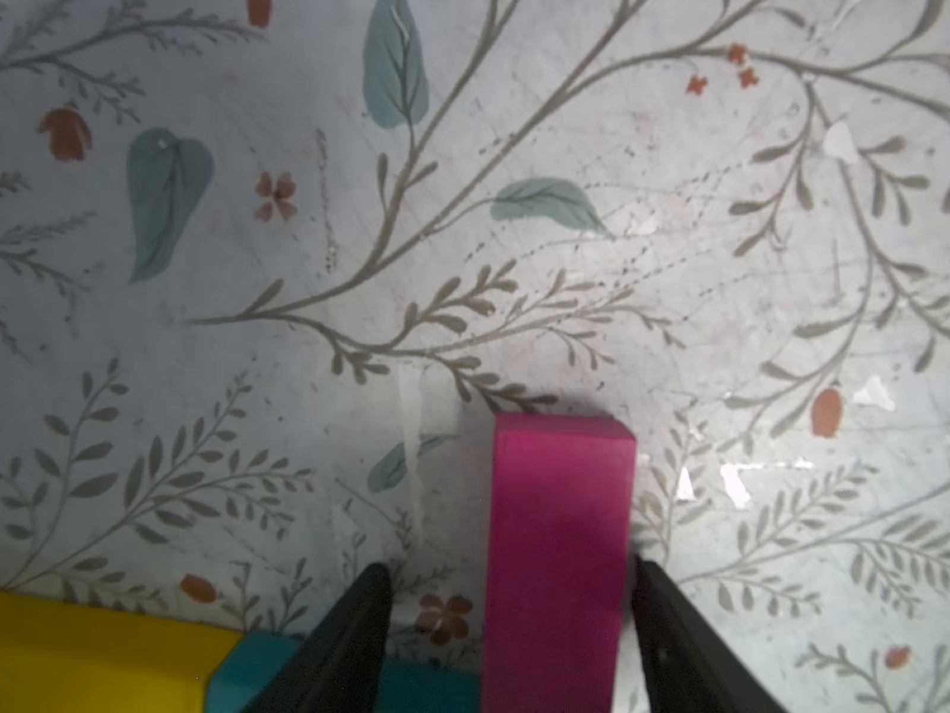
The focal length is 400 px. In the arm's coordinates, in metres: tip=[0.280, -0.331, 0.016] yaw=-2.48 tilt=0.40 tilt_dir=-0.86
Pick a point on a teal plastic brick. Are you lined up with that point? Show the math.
Teal plastic brick: pixel (247, 667)
Spot straight below the gripper: (508, 582)
Gap right in the image ≈ -0.061 m
Gap up in the image ≈ -0.018 m
Image right, in the arm's axes = (cos(yaw), sin(yaw)) = (cos(-2.48), sin(-2.48)) = (-0.789, -0.614)
Image up, in the arm's axes = (-sin(yaw), cos(yaw)) = (0.614, -0.789)
Move = gap right · image right + gap up · image up = -0.061 · (-0.789, -0.614) + (-0.018) · (0.614, -0.789) = (0.037, 0.052) m
Goal = tip + move = (0.280, -0.331) + (0.037, 0.052) = (0.317, -0.279) m
Distance to move = √(0.037² + 0.052²) = 0.064 m
Lined up (within 0.02 m)? 0.064 ≥ 0.02, so no
